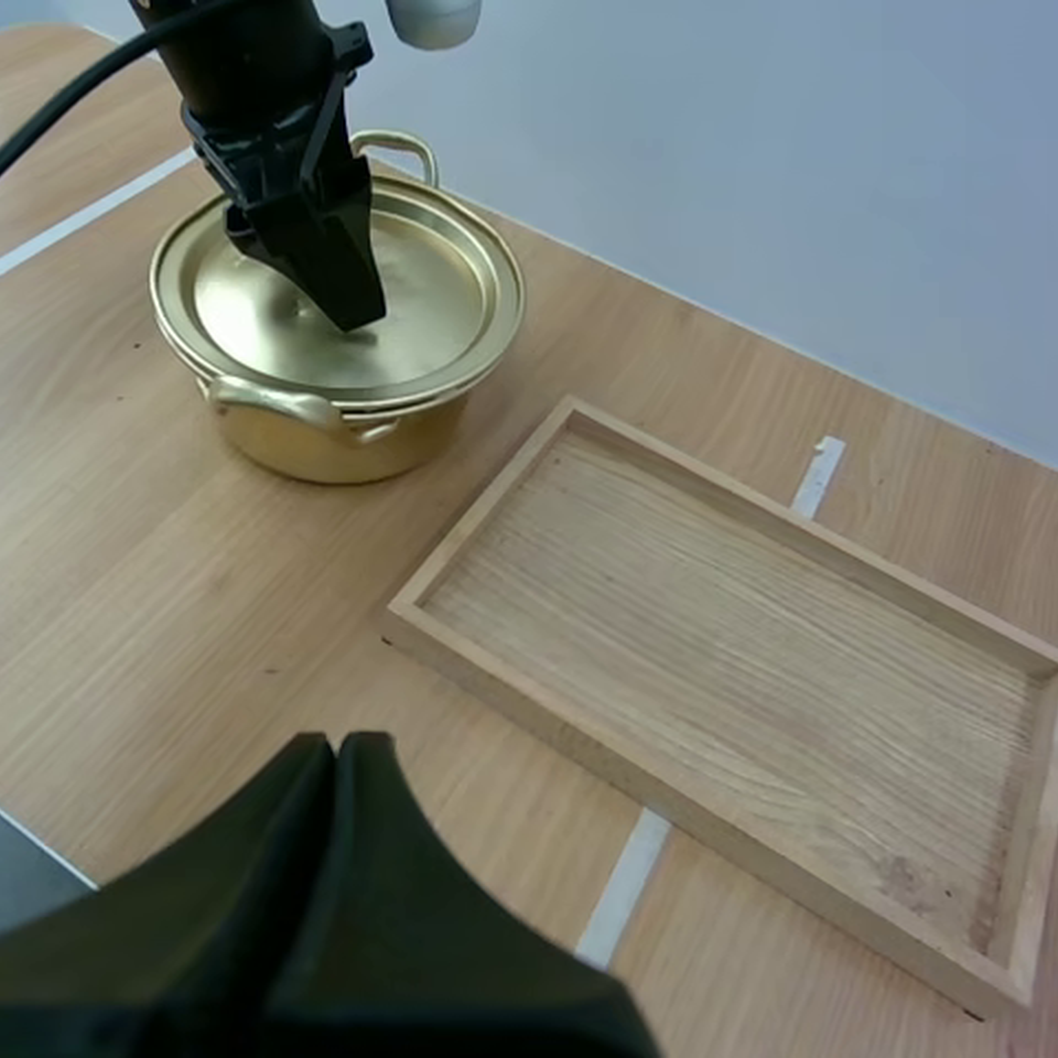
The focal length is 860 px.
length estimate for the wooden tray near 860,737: 258 mm.
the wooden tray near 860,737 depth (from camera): 352 mm.
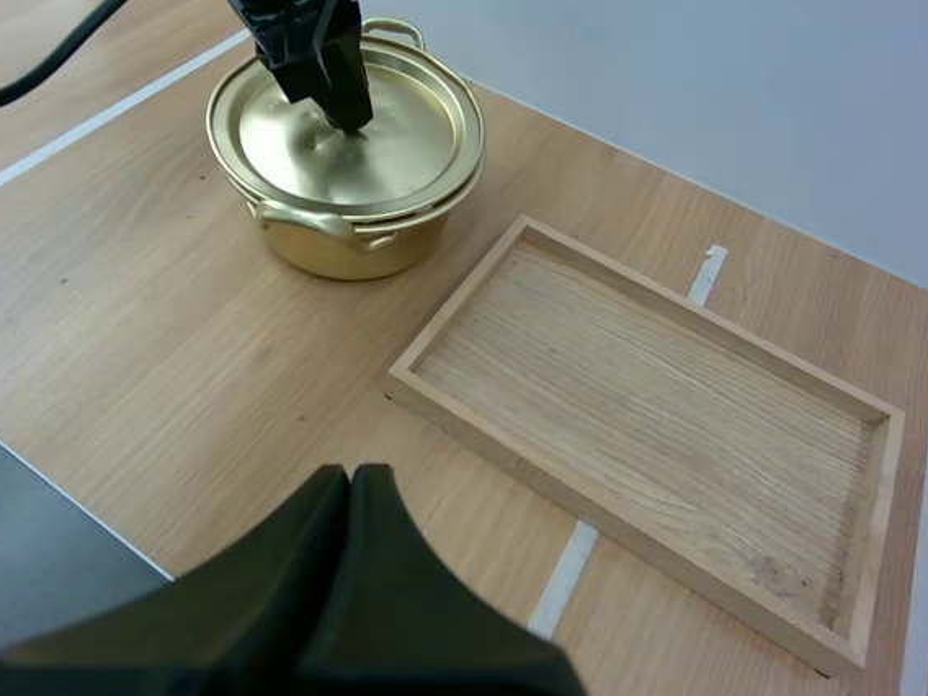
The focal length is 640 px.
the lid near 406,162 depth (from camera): 377 mm.
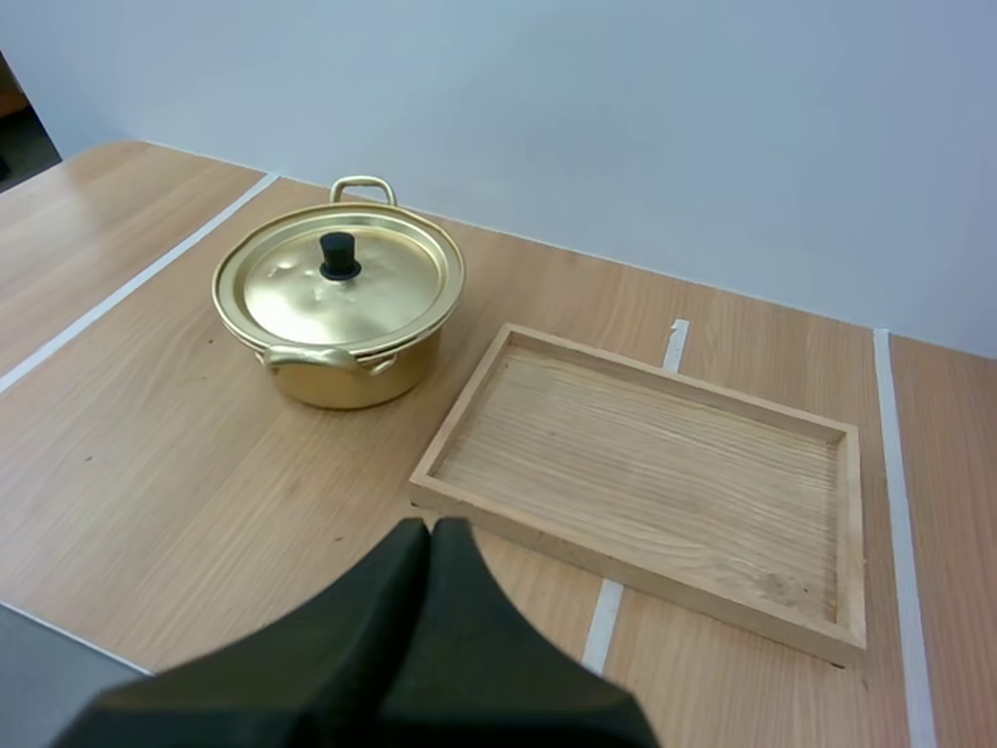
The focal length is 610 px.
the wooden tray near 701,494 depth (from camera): 379 mm.
